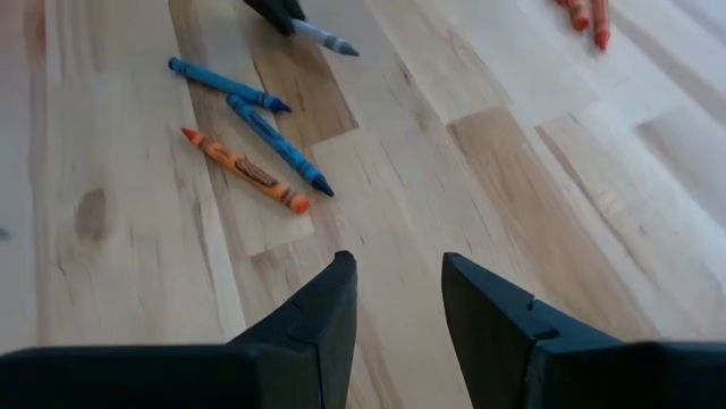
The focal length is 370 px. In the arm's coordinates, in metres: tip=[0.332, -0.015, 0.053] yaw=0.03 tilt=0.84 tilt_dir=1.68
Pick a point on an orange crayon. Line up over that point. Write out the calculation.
Orange crayon: at (601, 39)
Where the gripper would land: (406, 310)
Error right in the picture ≈ 0.126 m
Error up in the picture ≈ 0.159 m
Picture right, in the arm's axes = (cos(yaw), sin(yaw)) = (cos(0.03), sin(0.03)) = (1.000, 0.030)
Picture up, in the arm's axes = (-sin(yaw), cos(yaw)) = (-0.030, 1.000)
Move = error right × picture right + error up × picture up = 0.126 × (1.000, 0.030) + 0.159 × (-0.030, 1.000) = (0.121, 0.163) m
New position = tip + move = (0.332, -0.015) + (0.121, 0.163) = (0.453, 0.148) m
Length of the move = √(0.121² + 0.163²) = 0.203 m
Lined up before moving (within 0.02 m)? 0.203 ≥ 0.02, so no
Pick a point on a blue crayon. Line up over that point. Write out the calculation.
Blue crayon: at (193, 72)
Where the gripper would land: (406, 310)
Error right in the picture ≈ -0.128 m
Error up in the picture ≈ 0.147 m
Picture right, in the arm's axes = (cos(yaw), sin(yaw)) = (cos(0.03), sin(0.03)) = (1.000, 0.030)
Picture up, in the arm's axes = (-sin(yaw), cos(yaw)) = (-0.030, 1.000)
Move = error right × picture right + error up × picture up = -0.128 × (1.000, 0.030) + 0.147 × (-0.030, 1.000) = (-0.132, 0.143) m
New position = tip + move = (0.332, -0.015) + (-0.132, 0.143) = (0.200, 0.128) m
Length of the move = √((-0.132)² + 0.143²) = 0.195 m
Lined up before moving (within 0.02 m)? 0.195 ≥ 0.02, so no
